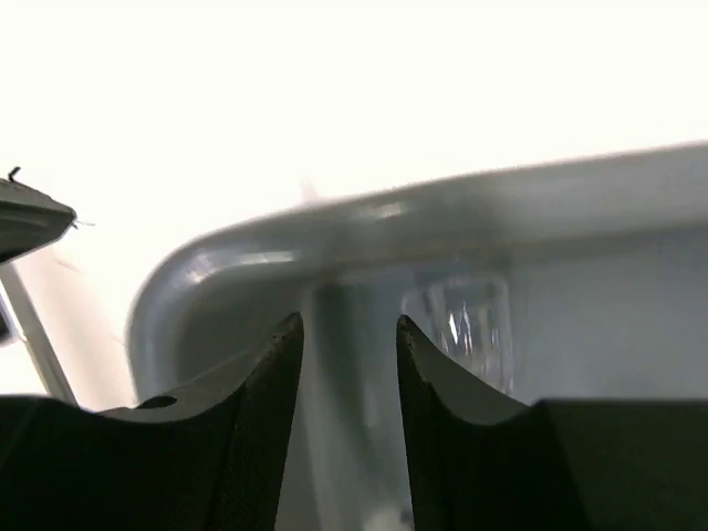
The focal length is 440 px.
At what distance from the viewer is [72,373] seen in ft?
1.077

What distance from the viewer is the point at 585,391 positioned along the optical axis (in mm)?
294

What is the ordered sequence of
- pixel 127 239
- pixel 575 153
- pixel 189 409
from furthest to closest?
pixel 127 239 > pixel 575 153 > pixel 189 409

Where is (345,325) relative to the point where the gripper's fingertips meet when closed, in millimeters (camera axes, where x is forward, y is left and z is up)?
(137, 6, -22)

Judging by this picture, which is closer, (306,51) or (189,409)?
(189,409)

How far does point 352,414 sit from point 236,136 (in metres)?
0.210

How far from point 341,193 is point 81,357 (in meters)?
0.234

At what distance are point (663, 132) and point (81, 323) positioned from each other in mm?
424

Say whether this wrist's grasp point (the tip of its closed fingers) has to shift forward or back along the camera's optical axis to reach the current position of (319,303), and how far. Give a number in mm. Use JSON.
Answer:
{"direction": "forward", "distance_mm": 123}

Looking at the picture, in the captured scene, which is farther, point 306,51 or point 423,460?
point 306,51

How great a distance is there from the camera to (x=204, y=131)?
0.297 metres

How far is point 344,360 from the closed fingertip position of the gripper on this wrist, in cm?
15.5

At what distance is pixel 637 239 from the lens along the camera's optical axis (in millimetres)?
265

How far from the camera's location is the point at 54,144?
0.307 metres

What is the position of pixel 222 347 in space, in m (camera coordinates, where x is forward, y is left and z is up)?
(0.185, 0.060, -0.037)

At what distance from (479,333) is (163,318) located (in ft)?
0.646

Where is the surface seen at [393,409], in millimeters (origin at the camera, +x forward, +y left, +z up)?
(308, -21, -105)

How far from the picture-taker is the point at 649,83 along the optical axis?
0.268m

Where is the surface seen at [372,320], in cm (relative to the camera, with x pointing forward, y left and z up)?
(28.5, -0.5, -3.8)

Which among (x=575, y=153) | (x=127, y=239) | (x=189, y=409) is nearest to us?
(x=189, y=409)

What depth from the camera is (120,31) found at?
29.3 cm

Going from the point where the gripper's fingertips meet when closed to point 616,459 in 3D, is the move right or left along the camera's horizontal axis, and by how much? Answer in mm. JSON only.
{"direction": "right", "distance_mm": 24}

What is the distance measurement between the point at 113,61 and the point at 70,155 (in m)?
0.073

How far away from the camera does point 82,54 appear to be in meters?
0.297

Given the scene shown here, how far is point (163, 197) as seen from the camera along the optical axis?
0.305 meters

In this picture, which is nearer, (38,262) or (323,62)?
(323,62)

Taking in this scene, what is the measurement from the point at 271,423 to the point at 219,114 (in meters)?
0.250
